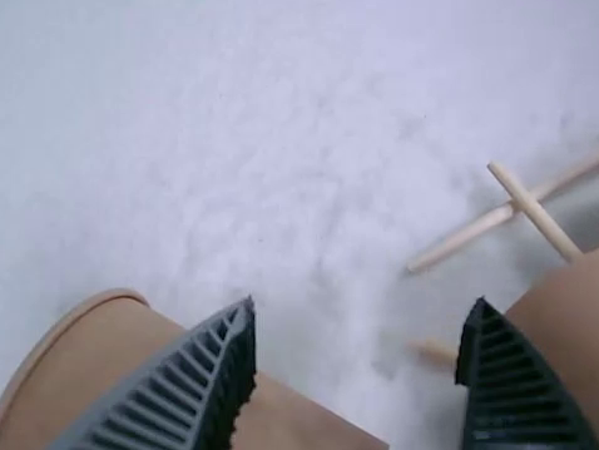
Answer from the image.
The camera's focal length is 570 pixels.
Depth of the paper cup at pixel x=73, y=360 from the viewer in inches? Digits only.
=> 4.9
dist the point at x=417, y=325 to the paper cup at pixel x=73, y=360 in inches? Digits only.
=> 4.0
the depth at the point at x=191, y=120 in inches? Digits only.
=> 8.4
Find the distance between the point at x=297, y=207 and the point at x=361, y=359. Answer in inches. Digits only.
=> 2.1
